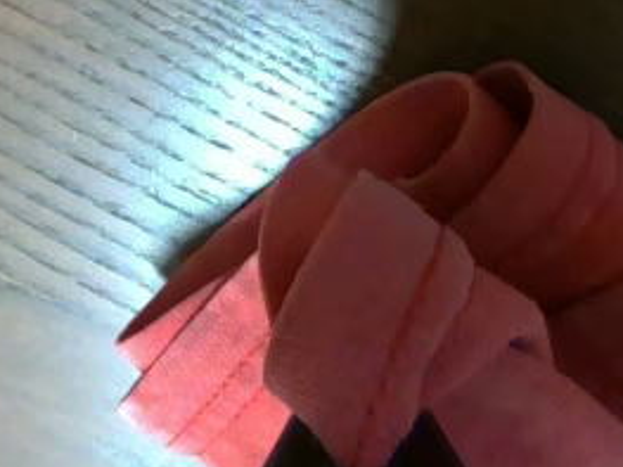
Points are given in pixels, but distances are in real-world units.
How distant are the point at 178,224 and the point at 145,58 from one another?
0.119ft

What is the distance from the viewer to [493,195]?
0.405ft

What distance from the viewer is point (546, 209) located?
0.408ft

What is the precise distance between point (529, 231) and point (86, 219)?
0.308 feet

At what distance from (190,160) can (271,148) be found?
0.017 metres

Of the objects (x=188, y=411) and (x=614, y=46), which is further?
(x=188, y=411)

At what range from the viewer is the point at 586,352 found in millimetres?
141

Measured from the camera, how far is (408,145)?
134 millimetres

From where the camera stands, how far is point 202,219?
0.539 feet

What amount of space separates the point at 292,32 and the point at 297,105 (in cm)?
1.5

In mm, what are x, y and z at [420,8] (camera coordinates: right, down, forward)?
(20, -41, 136)

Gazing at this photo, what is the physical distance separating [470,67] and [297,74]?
0.107ft

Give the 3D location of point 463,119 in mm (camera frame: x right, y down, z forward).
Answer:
(26, -19, 129)

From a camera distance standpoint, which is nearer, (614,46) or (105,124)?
(614,46)

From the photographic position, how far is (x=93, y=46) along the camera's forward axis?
14.9 cm

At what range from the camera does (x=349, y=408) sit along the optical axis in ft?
0.273

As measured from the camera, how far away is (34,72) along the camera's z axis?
154 mm

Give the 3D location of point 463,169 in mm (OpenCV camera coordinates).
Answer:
(25, -11, 124)

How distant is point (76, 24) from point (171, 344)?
0.066 meters

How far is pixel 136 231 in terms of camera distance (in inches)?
6.61
